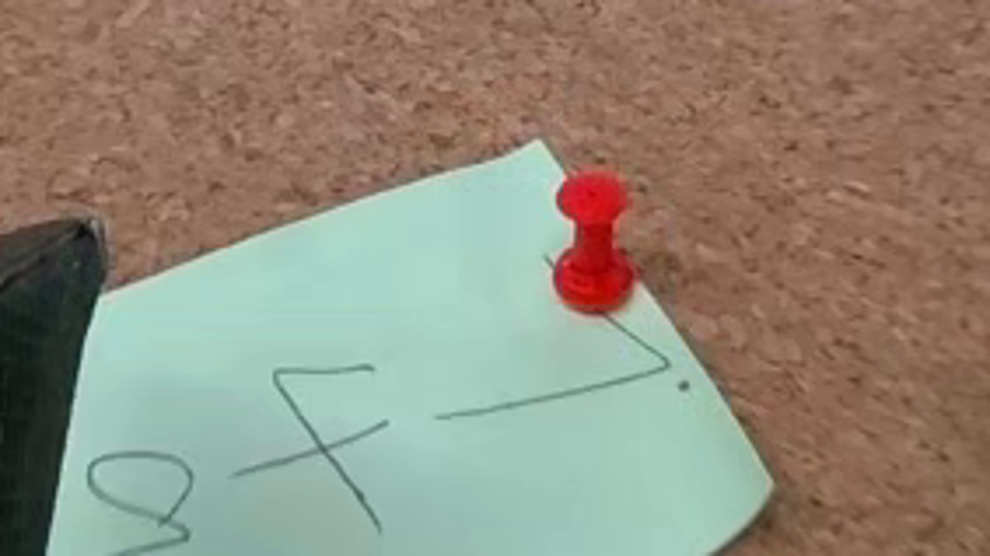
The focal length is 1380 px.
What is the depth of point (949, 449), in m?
0.13
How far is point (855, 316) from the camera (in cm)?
13.9
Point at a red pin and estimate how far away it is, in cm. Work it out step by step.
Location: (592, 246)
Opposite edges: (594, 169), (594, 312)
Apparent span = 312 - 169 = 143 px
Actual span ≈ 1.5 cm
Depth = focal length · actual span / apparent span = 1380 · 1.5 / 143 = 14.5 cm
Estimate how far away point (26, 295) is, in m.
0.09
